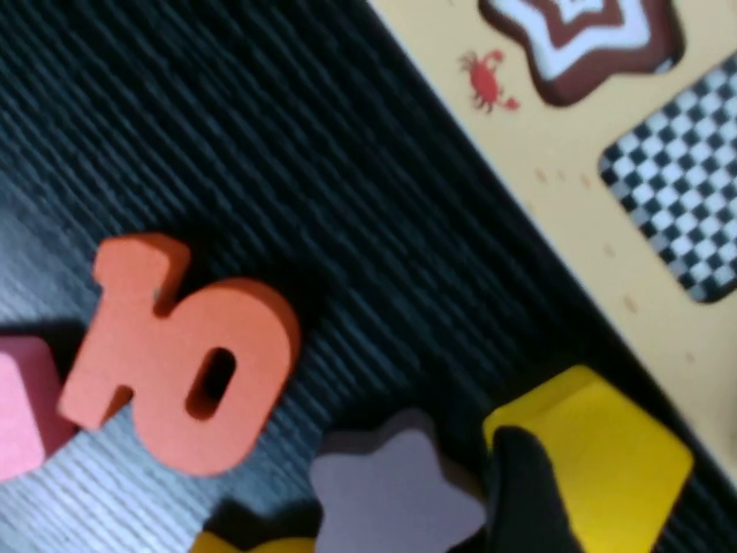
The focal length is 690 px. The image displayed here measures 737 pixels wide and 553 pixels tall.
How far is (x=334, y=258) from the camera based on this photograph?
0.116 metres

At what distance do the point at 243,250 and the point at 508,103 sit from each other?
0.160 feet

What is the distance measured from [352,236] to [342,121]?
19 millimetres

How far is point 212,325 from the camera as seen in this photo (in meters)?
0.108

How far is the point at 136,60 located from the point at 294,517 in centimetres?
8.2

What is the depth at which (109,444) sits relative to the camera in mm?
122

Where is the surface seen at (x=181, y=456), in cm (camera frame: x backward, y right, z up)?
(-11.2, -2.9, -2.8)

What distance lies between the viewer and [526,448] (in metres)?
0.101

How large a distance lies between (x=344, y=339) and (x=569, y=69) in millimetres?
56

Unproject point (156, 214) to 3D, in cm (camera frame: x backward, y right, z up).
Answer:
(-11.6, -3.4, 1.1)

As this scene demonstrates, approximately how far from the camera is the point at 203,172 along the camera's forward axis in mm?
115

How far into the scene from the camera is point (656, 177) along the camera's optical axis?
10.9 centimetres

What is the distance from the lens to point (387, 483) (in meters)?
0.110

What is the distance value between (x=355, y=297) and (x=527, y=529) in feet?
0.162

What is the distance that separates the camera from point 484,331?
0.117 m

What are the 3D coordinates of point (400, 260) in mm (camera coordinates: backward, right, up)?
(-116, 7, 4)

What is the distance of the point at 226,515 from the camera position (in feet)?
0.408

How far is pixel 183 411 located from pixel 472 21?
0.247 feet
